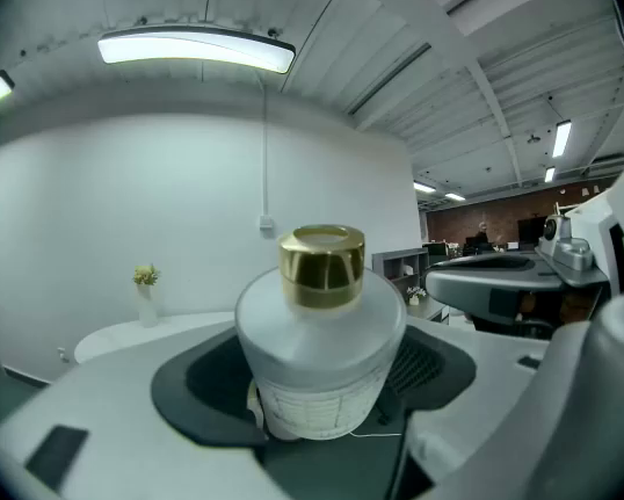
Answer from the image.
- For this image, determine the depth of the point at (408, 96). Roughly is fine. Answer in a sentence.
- The camera is separated from the point at (408, 96) by 5 feet.
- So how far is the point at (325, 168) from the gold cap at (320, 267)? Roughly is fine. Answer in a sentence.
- The segment joining the point at (325, 168) and the gold cap at (320, 267) has a length of 5 feet.
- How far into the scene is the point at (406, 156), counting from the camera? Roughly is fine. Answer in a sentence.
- In camera coordinates, the point at (406, 156) has a depth of 7 feet.
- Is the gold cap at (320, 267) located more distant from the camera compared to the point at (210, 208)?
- No
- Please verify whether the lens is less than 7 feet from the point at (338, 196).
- Yes
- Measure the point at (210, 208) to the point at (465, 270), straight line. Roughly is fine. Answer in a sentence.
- The direct distance between the point at (210, 208) and the point at (465, 270) works out to 4 feet.
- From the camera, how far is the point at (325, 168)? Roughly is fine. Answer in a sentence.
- In camera coordinates, the point at (325, 168) has a depth of 5 feet.
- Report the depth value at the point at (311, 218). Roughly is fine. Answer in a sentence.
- The distance from the camera to the point at (311, 218) is 5 feet.
